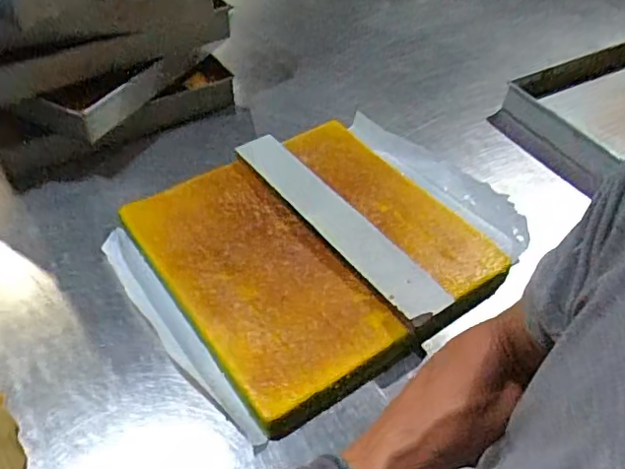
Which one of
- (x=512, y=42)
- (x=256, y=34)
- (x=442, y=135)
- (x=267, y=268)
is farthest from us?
(x=512, y=42)

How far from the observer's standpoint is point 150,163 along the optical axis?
3.349 feet

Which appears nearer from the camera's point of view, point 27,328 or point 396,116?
point 27,328

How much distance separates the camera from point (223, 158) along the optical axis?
111.6cm

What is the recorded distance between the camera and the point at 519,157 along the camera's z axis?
1062mm

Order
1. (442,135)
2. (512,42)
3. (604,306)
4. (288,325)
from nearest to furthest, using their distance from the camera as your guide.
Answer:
(604,306)
(288,325)
(442,135)
(512,42)

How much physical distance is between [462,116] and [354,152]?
0.982ft

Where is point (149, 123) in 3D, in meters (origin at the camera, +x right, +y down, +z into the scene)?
(-0.303, -0.206, 1.038)

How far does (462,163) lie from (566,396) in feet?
2.589

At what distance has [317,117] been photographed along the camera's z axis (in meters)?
1.095

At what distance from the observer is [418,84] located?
3.960 feet

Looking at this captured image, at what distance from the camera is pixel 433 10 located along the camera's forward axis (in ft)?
4.838

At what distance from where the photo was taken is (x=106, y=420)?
26.27 inches

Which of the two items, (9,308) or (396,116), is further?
(396,116)

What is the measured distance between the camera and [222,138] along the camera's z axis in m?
1.092

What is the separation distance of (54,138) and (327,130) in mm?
482

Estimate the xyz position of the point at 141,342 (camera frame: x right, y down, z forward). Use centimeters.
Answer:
(-22.5, 14.2, 73.7)

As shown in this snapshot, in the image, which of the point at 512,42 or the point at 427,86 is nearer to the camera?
the point at 427,86

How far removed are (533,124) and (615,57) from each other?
10.57 inches

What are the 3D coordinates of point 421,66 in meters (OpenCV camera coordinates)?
(0.246, -0.379, 1.263)

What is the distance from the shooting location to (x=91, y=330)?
0.753 meters

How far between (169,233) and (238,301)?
0.538 feet

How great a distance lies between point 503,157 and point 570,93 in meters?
0.286
